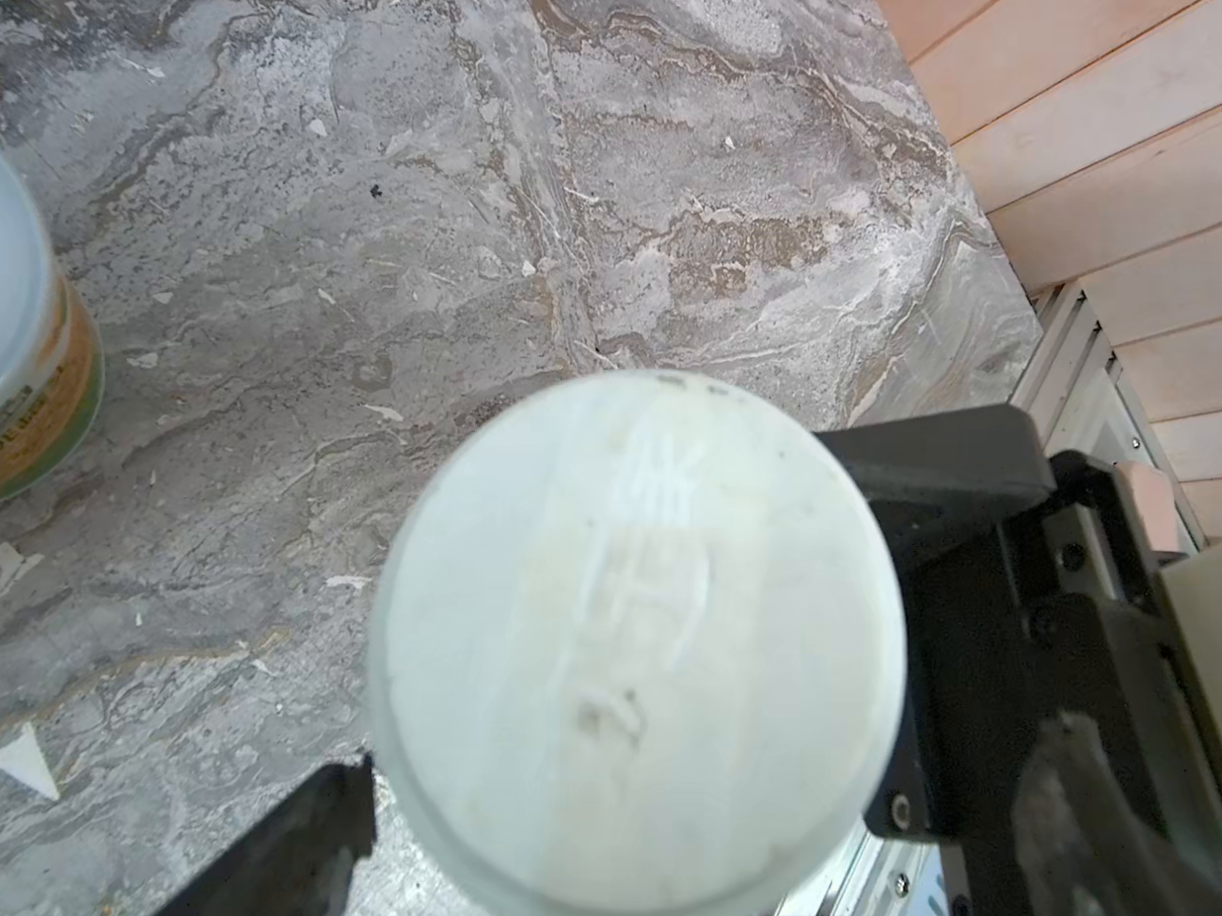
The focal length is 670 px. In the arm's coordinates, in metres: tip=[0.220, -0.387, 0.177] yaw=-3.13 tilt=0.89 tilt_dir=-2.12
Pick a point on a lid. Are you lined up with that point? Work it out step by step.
Lid: pixel (635, 629)
Spot straight below the gripper: (679, 797)
Gap right in the image ≈ -0.017 m
Gap up in the image ≈ 0.022 m
Image right, in the arm's axes = (cos(yaw), sin(yaw)) = (cos(-3.13), sin(-3.13)) = (-1.000, -0.012)
Image up, in the arm's axes = (-sin(yaw), cos(yaw)) = (0.012, -1.000)
Move = gap right · image right + gap up · image up = -0.017 · (-1.000, -0.012) + 0.022 · (0.012, -1.000) = (0.017, -0.022) m
Target = tip + move = (0.220, -0.387) + (0.017, -0.022) = (0.237, -0.409) m
Length of the move = √(0.017² + (-0.022)²) = 0.028 m
Lined up (within 0.02 m)? 0.028 ≥ 0.02, so no
